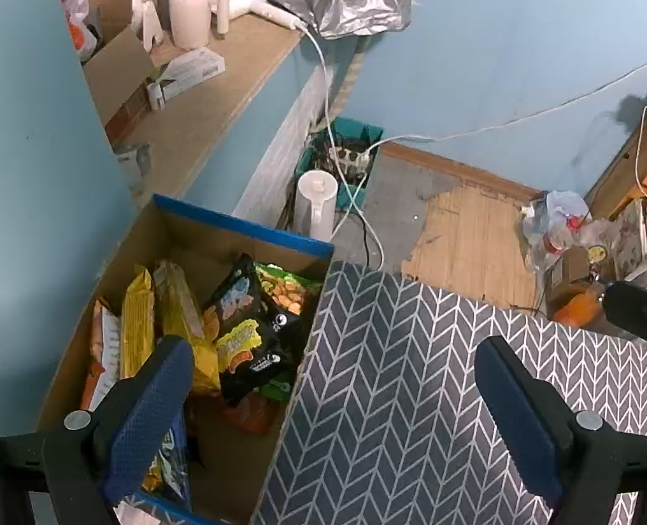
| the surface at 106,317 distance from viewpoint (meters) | 0.346 |
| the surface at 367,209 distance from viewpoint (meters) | 1.457 |
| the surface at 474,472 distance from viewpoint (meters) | 0.396 |
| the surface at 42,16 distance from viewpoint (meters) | 0.214 |
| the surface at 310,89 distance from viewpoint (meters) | 1.212 |
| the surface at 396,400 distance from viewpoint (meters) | 0.440 |
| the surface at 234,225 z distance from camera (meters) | 0.422 |
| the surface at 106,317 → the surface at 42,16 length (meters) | 0.291 |
